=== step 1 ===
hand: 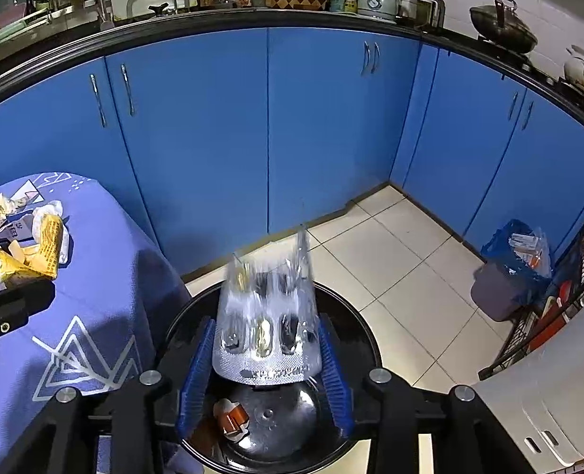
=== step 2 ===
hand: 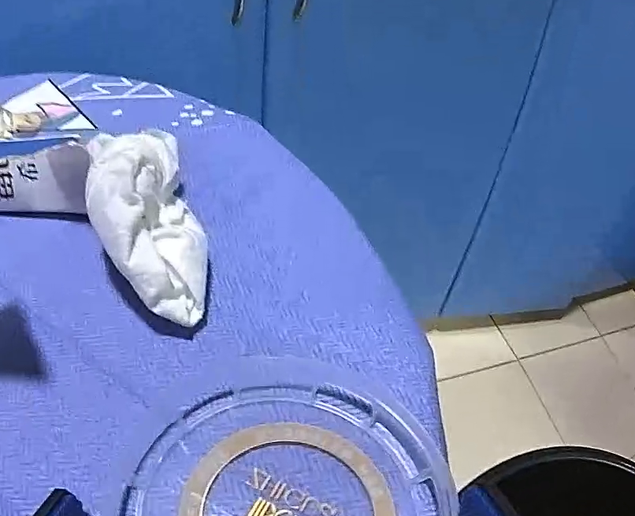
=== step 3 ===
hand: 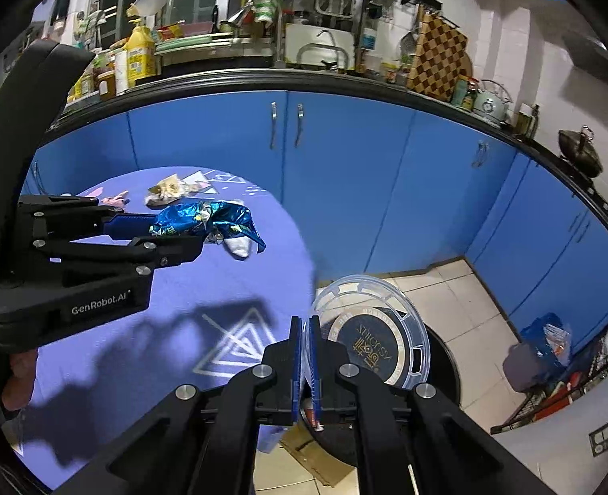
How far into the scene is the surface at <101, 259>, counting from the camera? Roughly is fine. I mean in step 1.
230 millimeters.
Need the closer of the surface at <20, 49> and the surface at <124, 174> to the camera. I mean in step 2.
The surface at <124, 174>.
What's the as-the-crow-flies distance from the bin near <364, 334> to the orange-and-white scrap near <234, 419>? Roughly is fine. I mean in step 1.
266 millimeters.
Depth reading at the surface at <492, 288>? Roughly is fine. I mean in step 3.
1012 millimeters.
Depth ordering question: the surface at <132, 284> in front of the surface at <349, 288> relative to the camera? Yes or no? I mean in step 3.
Yes.
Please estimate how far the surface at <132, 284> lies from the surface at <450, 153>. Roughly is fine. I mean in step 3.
886 millimeters.
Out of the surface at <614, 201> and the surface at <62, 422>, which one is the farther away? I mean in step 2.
The surface at <614, 201>.
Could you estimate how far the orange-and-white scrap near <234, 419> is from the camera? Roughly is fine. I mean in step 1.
377 millimeters.
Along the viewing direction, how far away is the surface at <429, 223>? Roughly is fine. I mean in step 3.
905 millimeters.
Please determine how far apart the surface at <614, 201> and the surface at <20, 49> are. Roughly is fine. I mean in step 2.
969 millimeters.
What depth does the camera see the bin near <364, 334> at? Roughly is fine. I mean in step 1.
269 millimeters.
